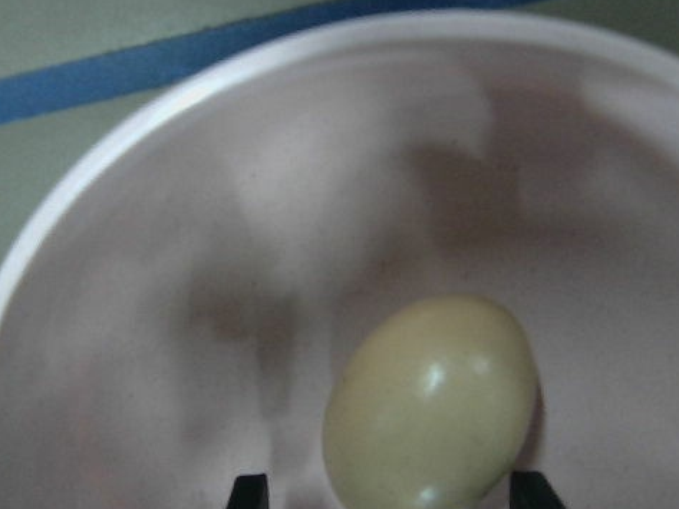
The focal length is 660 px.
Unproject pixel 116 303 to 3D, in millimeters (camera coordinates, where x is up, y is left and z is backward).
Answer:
(-11, 50, -148)

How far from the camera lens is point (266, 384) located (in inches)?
6.62

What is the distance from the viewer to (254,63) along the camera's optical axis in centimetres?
15.1

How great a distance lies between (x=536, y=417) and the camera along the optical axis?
16.7cm

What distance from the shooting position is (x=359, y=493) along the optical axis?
15.5 centimetres

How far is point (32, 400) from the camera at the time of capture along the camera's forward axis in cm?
14.0

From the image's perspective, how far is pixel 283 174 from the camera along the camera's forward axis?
0.155 meters

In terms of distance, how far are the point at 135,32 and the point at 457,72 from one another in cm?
7.5

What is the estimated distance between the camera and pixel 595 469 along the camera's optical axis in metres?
0.157

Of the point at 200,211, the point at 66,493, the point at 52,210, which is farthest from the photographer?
the point at 52,210

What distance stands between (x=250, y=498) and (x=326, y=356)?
0.139 ft

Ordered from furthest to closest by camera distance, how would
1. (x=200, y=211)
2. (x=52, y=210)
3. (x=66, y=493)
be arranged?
(x=52, y=210) > (x=200, y=211) > (x=66, y=493)

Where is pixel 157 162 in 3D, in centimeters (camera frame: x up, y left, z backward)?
(2.1, 4.1, -15.0)

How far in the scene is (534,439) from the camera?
167mm

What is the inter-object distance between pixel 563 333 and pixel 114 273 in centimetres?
10.8

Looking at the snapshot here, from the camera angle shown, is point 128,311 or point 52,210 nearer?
point 128,311

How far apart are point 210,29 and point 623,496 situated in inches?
5.66

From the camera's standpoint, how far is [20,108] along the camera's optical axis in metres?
0.160

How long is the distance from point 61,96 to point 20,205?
0.030m

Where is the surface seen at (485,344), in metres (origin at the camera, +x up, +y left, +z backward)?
(-0.021, -0.034, -0.153)

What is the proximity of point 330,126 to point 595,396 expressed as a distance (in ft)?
0.296

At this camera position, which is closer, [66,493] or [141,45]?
[66,493]
